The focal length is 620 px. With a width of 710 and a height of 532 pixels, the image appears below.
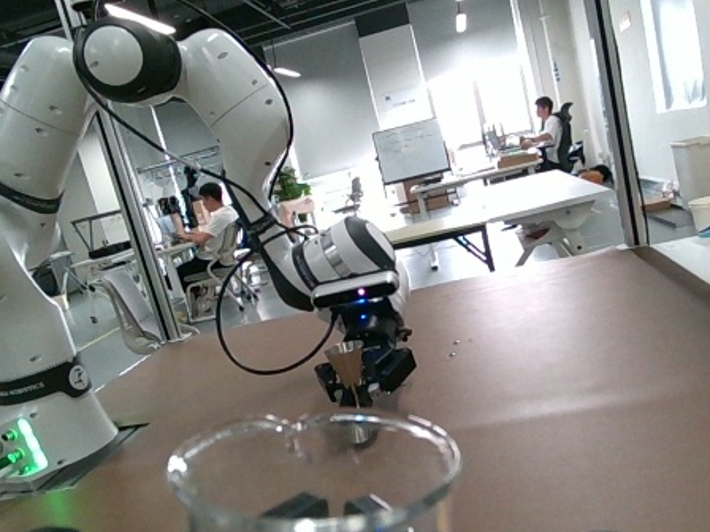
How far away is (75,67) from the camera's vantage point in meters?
0.793

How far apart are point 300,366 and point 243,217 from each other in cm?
34.8

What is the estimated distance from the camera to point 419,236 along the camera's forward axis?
96.79 inches

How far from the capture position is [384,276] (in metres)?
0.801

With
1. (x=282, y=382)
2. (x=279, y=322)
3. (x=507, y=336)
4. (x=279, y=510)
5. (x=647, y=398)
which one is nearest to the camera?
(x=279, y=510)

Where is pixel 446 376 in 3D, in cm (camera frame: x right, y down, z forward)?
(13.2, 16.0, 88.0)

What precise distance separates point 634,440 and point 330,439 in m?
0.534

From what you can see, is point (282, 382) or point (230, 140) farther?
point (282, 382)

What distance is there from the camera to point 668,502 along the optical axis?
1.581ft

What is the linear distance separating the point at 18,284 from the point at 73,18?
84.3 centimetres

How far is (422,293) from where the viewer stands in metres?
1.423

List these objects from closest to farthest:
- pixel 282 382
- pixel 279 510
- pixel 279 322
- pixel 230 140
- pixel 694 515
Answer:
pixel 279 510 < pixel 694 515 < pixel 230 140 < pixel 282 382 < pixel 279 322

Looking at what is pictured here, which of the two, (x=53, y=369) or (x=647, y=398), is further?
(x=53, y=369)

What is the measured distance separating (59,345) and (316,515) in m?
0.871

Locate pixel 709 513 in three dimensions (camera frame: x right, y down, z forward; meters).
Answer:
(0.276, 0.193, 0.456)

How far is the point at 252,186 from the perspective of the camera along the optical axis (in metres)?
0.847

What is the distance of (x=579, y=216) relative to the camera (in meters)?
2.426

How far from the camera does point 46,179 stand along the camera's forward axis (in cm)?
85.9

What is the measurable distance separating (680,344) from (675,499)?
13.64 inches

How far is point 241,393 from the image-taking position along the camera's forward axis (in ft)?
3.397

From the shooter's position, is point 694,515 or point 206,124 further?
point 206,124

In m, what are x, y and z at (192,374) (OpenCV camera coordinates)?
(-0.324, 0.218, 1.238)

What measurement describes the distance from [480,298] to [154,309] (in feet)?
2.752
